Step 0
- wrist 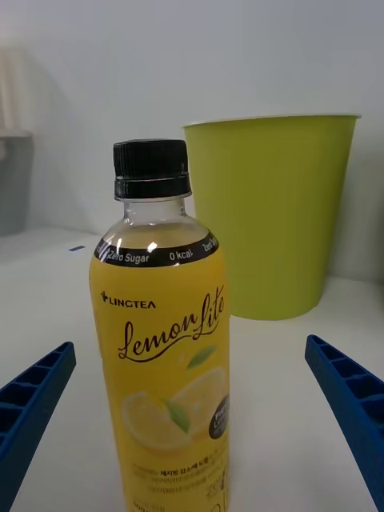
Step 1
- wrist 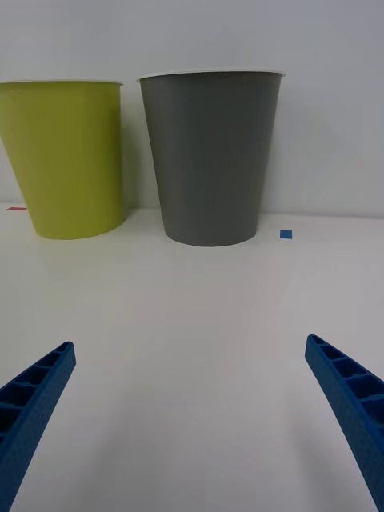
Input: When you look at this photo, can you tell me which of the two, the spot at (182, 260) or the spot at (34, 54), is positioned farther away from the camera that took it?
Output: The spot at (34, 54).
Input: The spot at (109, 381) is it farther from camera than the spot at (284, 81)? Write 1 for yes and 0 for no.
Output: 0
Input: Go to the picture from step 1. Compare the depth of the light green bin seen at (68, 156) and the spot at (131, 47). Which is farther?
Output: The spot at (131, 47).
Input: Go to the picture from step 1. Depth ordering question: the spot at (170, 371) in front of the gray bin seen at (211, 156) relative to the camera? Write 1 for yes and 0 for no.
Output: 1
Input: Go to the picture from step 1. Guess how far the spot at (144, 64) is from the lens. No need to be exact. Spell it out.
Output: Fifty-three centimetres.
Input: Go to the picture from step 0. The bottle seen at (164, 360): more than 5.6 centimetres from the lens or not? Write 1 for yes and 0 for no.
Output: 1
